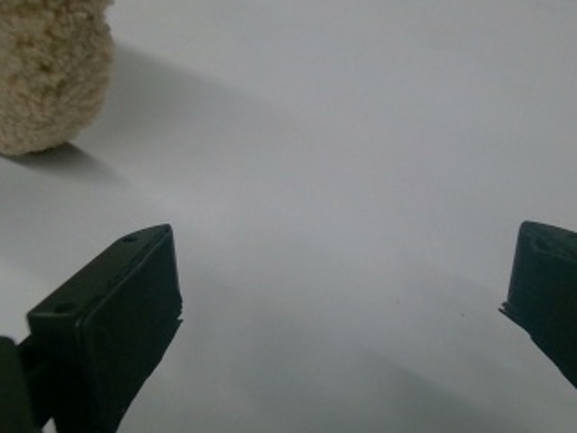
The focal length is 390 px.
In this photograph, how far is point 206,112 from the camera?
19.7 centimetres

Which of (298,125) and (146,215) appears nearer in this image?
(146,215)

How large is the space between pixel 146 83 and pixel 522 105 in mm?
209

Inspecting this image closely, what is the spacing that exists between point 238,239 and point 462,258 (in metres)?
0.086

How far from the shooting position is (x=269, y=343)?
12.3cm

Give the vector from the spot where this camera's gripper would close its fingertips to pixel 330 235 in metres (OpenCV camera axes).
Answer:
(0.002, 0.001, 0.039)

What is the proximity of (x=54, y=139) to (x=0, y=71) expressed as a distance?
0.030m

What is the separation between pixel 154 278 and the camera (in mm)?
81

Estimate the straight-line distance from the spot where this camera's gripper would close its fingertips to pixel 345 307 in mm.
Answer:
32

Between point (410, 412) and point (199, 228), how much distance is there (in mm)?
95

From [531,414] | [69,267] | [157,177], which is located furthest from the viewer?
[157,177]

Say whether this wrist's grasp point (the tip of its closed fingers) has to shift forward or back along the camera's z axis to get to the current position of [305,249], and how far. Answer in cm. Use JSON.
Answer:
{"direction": "forward", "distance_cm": 3.5}

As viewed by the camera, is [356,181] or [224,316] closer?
[224,316]

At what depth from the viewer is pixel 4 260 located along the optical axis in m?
0.139

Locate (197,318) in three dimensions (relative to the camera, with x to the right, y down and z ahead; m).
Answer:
(-0.029, 0.033, 0.127)

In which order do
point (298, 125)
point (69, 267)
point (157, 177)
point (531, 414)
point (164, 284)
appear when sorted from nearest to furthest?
point (164, 284) → point (531, 414) → point (69, 267) → point (157, 177) → point (298, 125)

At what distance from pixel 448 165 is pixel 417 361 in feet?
0.325

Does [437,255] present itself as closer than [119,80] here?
Yes

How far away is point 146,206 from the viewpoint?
15.6 centimetres

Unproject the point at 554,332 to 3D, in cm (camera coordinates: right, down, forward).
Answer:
(5.3, 2.3, 7.5)

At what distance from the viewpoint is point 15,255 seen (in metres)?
0.140

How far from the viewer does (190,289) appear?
5.27 inches

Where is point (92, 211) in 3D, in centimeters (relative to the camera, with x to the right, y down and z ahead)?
(-7.5, -0.2, 15.4)

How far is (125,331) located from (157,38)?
0.220 metres

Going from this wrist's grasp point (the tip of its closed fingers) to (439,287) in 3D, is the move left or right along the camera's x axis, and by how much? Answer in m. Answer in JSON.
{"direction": "right", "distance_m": 0.039}

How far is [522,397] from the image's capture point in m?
0.115

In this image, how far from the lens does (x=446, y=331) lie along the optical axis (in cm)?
12.7
